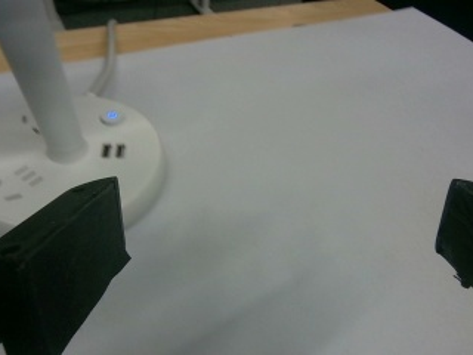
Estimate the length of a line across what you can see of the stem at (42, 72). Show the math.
True size ≈ 2.3 cm
Endpoints: (18, 84), (61, 63)
Apparent size = √((61 - 18)² + (84 - 63)²) = 48 px
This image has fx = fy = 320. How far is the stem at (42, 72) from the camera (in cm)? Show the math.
Depth = focal length · true size / apparent size = 320 · 2.3 / 48 = 15.3 cm
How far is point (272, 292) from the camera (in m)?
0.20
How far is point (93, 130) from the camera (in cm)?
21.7
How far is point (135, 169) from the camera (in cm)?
20.5
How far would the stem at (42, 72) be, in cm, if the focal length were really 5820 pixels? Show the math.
Depth = focal length · true size / apparent size = 5820 · 2.3 / 48 = 278.9 cm
